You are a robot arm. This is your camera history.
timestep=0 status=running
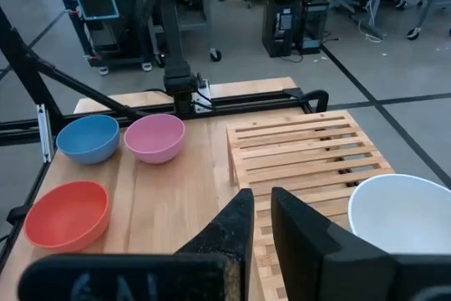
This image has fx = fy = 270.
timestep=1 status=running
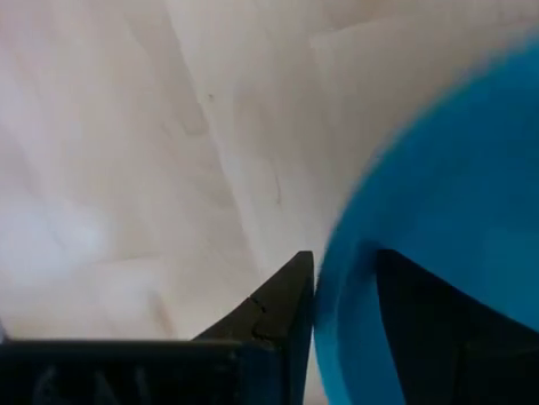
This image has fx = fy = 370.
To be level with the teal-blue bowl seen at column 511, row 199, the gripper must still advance 1.6 cm.
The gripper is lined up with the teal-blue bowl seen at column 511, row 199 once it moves 5.6 cm to the right and 1.4 cm up.
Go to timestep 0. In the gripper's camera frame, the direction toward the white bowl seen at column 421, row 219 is down.
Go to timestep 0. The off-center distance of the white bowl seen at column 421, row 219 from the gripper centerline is 22.8 cm to the right.
